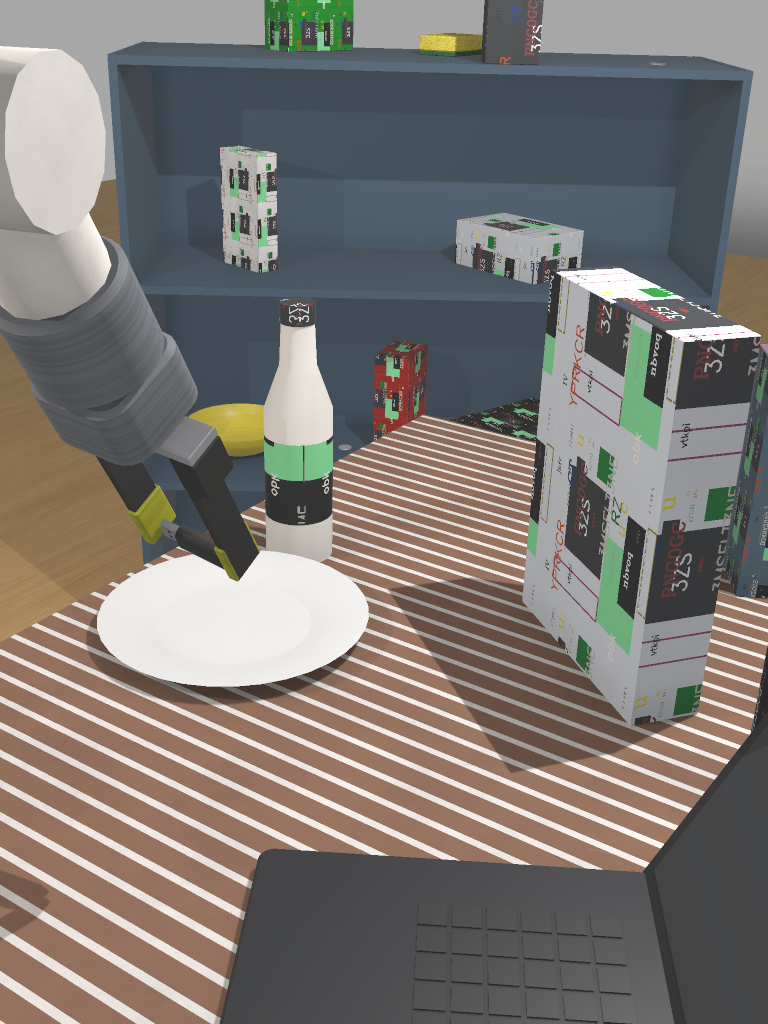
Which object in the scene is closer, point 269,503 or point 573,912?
point 573,912

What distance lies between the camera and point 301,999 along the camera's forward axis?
587 mm

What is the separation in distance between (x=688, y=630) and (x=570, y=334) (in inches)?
8.97

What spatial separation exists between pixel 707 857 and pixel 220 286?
4.266 ft

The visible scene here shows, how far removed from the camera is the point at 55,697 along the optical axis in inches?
33.08

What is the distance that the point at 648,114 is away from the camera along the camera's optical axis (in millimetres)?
1900

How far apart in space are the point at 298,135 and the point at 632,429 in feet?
4.26

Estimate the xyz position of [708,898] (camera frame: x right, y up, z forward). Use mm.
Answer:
(167, -199, 599)

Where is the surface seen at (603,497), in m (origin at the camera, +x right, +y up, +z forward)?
(0.156, 0.010, 0.825)

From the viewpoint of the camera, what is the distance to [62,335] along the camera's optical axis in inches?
18.57

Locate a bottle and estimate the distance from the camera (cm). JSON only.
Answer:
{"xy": [298, 442], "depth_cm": 98.2}

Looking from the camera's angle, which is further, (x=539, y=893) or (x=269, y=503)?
(x=269, y=503)

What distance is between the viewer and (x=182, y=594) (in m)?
0.97

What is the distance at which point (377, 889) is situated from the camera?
0.66 metres

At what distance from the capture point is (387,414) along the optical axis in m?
1.96

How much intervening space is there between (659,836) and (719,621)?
0.29 meters

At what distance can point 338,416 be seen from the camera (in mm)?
2116

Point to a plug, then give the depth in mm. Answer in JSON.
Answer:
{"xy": [192, 541], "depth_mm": 637}

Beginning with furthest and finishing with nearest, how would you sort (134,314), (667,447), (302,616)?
(302,616) > (667,447) > (134,314)
